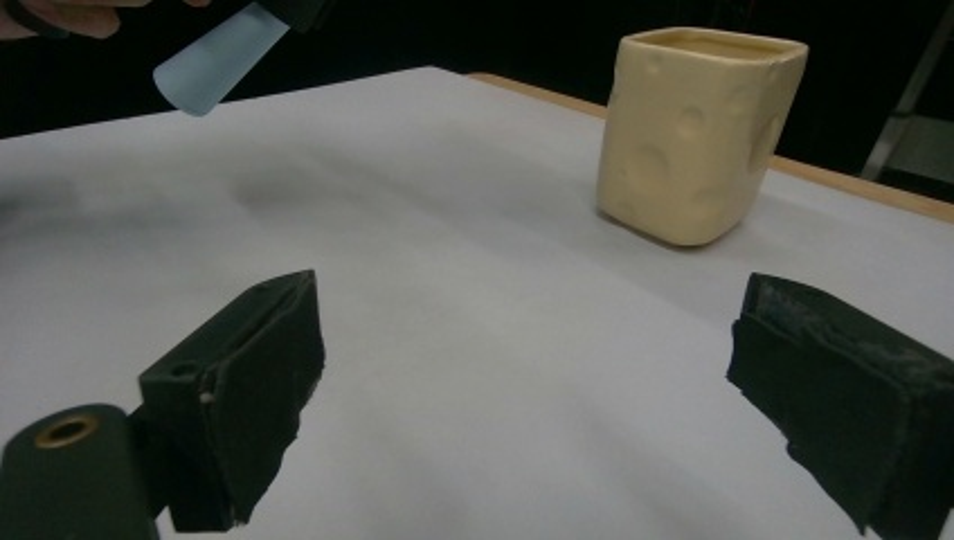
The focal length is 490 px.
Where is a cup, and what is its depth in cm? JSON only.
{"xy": [707, 82], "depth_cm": 24.3}
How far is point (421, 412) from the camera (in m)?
0.197
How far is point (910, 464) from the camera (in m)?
0.063
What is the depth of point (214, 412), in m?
0.060
